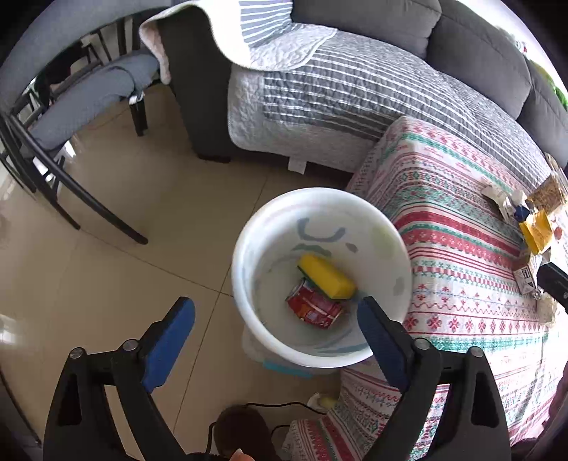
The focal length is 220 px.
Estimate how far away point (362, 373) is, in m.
0.25
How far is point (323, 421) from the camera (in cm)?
29.8
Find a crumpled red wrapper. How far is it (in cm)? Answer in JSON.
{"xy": [312, 308], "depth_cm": 34.0}
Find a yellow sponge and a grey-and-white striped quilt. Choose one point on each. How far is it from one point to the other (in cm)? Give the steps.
Yellow sponge: at (327, 277), depth ≈ 33.0 cm
Grey-and-white striped quilt: at (355, 88), depth ≈ 35.1 cm
Difference in the image plane ≈ 37.9 cm
Depth difference = 35.1 - 33.0 = 2.1 cm
Straight-line distance = sqrt(difference in the image plane^2 + depth difference^2) = sqrt(37.9^2 + 2.1^2) = 38.0 cm
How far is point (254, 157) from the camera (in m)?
0.65
